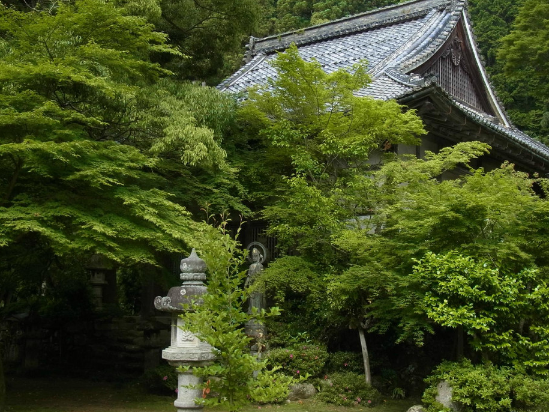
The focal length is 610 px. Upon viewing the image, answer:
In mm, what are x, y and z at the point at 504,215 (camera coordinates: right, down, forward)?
(3672, 158, 9631)

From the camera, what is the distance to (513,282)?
8946 millimetres

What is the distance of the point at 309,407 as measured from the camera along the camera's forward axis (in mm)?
10891

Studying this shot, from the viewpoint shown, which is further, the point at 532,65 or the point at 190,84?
the point at 532,65

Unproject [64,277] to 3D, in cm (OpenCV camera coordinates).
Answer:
(-624, 211, 1816)

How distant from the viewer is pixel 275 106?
12.9 m

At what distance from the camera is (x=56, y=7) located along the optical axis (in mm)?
11560

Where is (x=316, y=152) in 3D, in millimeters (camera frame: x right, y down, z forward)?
(900, -1138, 12973)

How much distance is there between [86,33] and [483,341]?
810cm

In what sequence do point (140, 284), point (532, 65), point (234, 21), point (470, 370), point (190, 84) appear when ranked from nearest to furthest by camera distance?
point (470, 370) < point (190, 84) < point (234, 21) < point (140, 284) < point (532, 65)

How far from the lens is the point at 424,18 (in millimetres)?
20413

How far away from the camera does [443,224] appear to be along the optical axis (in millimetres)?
9607

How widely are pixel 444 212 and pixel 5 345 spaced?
13.6 meters

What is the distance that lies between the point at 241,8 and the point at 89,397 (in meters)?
9.70

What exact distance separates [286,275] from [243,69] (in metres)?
10.9

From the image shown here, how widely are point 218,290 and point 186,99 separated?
626 cm

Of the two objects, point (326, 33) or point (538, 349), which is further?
point (326, 33)

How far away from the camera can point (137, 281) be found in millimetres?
21704

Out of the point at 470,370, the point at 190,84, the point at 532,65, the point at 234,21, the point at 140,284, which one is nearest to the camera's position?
the point at 470,370

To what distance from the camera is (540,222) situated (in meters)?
9.25

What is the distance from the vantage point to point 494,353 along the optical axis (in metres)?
9.49

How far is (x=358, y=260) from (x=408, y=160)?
2.43 m

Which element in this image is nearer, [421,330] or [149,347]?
[421,330]
